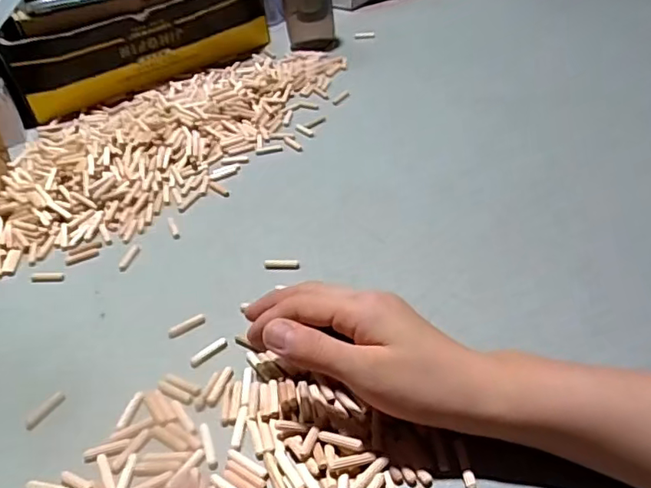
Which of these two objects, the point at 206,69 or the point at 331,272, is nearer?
the point at 331,272

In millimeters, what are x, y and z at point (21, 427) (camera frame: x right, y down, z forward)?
(-209, 126, 380)

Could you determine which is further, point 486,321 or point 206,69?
point 206,69

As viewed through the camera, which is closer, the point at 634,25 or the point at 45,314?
the point at 45,314

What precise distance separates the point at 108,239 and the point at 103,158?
119 millimetres

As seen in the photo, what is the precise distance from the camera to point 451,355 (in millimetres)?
308

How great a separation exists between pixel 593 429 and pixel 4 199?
55.4 centimetres

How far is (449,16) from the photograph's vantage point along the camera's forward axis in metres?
0.90

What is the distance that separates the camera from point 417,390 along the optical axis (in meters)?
0.30

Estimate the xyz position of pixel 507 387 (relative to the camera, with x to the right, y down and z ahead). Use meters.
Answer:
(0.098, 0.077, 0.298)

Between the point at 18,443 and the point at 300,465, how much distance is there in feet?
0.64

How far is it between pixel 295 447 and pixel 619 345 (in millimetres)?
232

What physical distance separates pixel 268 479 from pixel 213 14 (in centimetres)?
67.4

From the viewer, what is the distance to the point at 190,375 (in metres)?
0.39

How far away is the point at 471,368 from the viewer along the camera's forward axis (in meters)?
0.30

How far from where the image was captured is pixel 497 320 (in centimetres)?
40.2

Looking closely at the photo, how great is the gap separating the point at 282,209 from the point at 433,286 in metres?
0.17

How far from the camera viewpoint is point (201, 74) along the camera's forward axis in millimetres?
777

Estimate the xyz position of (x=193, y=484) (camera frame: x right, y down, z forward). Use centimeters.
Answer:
(-7.8, 14.2, 32.6)

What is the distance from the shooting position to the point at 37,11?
673mm

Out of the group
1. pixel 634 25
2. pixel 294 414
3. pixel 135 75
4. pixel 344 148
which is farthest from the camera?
pixel 634 25

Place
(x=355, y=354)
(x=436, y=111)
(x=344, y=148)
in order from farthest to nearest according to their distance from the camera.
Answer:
(x=436, y=111) > (x=344, y=148) > (x=355, y=354)

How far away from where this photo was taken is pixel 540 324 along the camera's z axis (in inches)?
15.58
